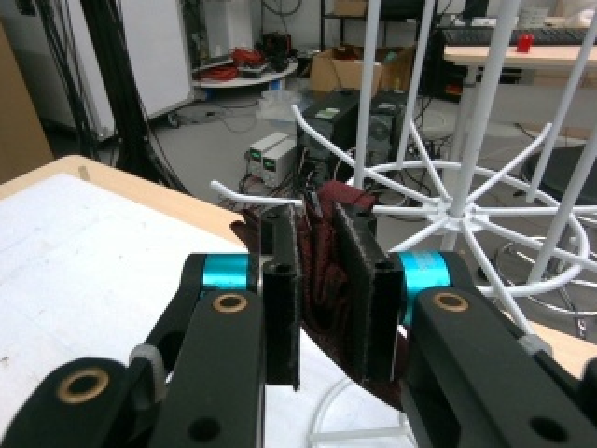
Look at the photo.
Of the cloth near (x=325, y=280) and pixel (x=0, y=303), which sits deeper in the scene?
Pixel (x=0, y=303).
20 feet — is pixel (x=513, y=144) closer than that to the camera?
Yep.
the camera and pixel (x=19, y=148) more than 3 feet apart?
Yep.
